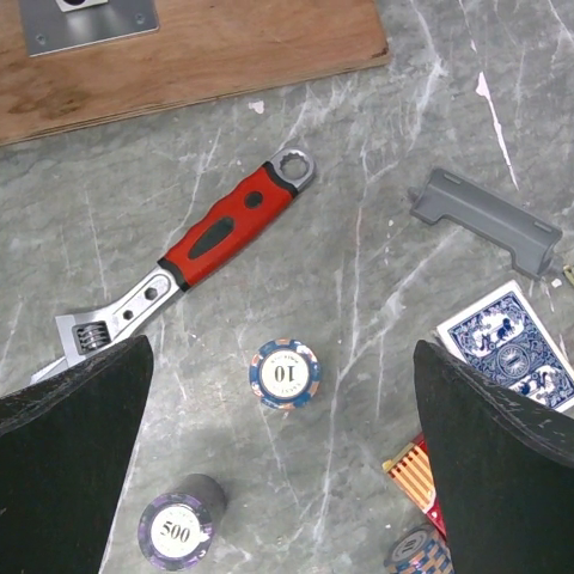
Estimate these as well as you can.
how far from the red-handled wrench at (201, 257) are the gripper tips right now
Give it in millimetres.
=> ~221 millimetres
